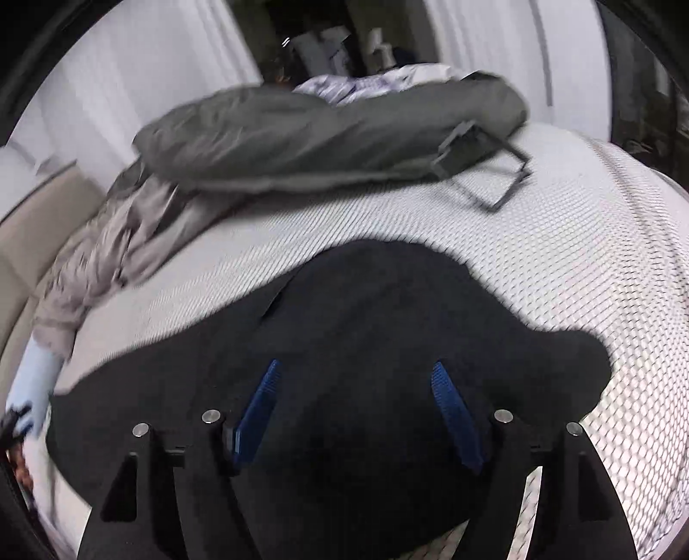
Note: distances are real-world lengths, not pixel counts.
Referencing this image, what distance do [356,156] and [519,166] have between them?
28.2 centimetres

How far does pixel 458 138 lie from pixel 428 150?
0.183ft

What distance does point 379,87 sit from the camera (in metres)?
0.808

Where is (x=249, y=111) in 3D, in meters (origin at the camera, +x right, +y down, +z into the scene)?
(-0.239, -0.416, 0.482)

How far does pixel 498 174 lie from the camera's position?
0.356 m

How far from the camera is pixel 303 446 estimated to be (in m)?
0.163

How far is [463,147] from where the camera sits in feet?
1.165

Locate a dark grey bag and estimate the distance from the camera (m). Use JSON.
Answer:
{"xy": [327, 133], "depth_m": 0.340}

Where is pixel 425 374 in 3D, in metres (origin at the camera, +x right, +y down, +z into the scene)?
(0.052, 0.060, 0.180)

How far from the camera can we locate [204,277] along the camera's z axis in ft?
1.367

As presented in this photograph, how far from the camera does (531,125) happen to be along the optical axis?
1.522 ft

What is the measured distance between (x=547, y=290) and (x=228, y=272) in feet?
1.415

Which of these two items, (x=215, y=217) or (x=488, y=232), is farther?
(x=215, y=217)

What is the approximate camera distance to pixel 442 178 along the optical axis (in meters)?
0.384

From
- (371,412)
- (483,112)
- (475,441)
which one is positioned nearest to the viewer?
(475,441)

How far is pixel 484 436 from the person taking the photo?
0.220 ft

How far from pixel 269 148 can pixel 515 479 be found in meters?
0.446

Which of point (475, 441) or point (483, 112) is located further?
point (483, 112)

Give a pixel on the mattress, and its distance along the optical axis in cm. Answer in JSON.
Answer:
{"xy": [560, 267], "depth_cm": 22.2}
